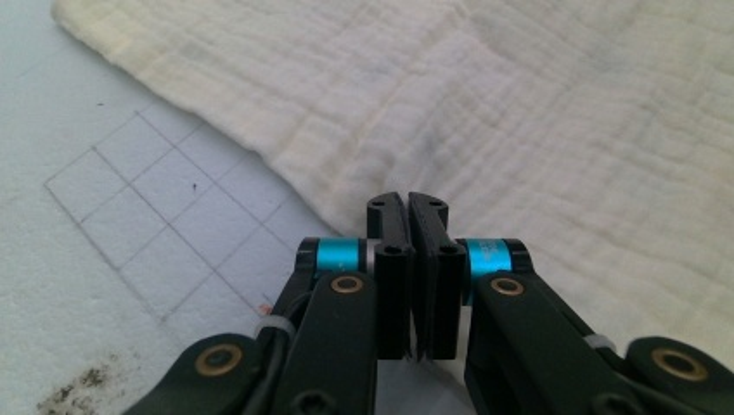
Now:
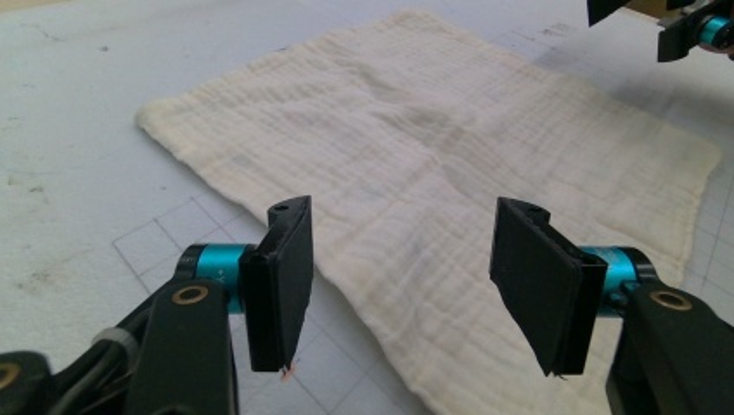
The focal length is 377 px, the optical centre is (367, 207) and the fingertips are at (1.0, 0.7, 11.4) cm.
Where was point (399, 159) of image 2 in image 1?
[408, 17]
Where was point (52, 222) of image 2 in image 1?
out of view
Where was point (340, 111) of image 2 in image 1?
out of view
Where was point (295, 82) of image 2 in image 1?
out of view
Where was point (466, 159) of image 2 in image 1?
[507, 2]
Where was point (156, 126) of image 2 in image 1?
[77, 21]
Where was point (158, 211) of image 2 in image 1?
[96, 136]
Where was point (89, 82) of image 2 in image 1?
out of view
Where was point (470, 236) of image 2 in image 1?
[508, 121]
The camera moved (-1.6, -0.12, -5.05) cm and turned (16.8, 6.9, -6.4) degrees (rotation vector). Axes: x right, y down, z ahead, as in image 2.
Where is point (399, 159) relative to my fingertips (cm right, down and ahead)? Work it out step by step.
Same point in image 1: (408, 17)
Lens distortion: small
With the camera's turn undone = (408, 17) rotated by (-16.8, -6.9, 6.4) degrees = (374, 144)
Shift in x = 374 - 399 = -25 px
Pixels from centre = 374 - 367 = 7 px
Depth = (focal length × move right - pixels from centre × move ahead) / shift = (377 × (-1.6) - 7 × (-5.05)) / (-25) = (-603.2 - (-35.35)) / (-25) = -567.85 / (-25) = 22.7 cm
Right of the camera = (x - centre x) × depth / focal length = (399 - 367) × 22.7 / 377 = 1.9 cm
Down from the camera = (y - centre y) × depth / focal length = (159 - 207) × 22.7 / 377 = -2.9 cm
From the fingertips = (right, down, depth) - fingertips = (1.9, -2.9, 22.7) - (1.0, 0.7, 11.4) = (0.9, -3.6, 11.3) cm
Is that point where the fingertips would close? no
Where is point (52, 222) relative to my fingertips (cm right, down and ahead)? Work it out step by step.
Same point in image 1: out of view, so can't triangulate
Depth by eye ≈ 17.0 cm
Right of the camera ≈ -14.4 cm
Down from the camera ≈ 0.7 cm
From the fingertips = (right, down, depth) - fingertips = (-14.4, 0.7, 17.0) - (1.0, 0.7, 11.4) = (-15.4, 0.0, 5.6) cm
Is that point where the fingertips would close? no
